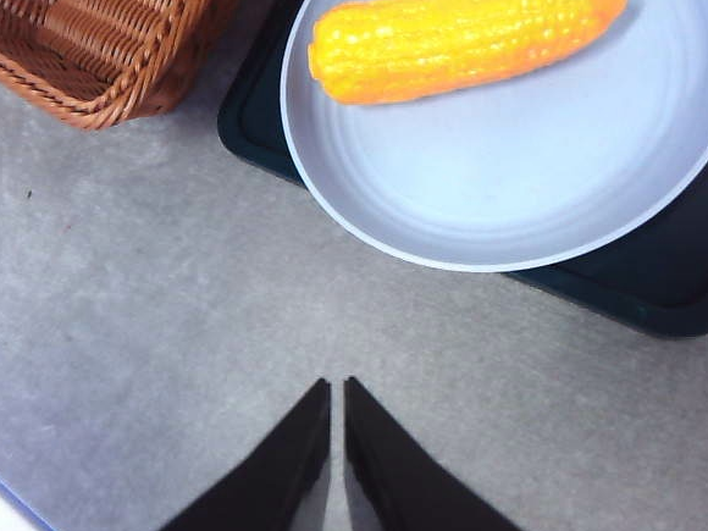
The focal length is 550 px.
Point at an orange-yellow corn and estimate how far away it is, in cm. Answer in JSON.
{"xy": [463, 34], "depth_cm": 23.7}
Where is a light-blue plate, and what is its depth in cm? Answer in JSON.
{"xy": [508, 177], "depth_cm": 25.5}
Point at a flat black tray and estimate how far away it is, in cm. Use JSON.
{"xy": [653, 276], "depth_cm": 23.1}
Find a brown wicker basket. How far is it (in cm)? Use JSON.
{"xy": [68, 44], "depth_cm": 36.4}
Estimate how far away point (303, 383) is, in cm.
27.2
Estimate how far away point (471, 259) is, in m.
0.234
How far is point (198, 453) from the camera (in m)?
0.282
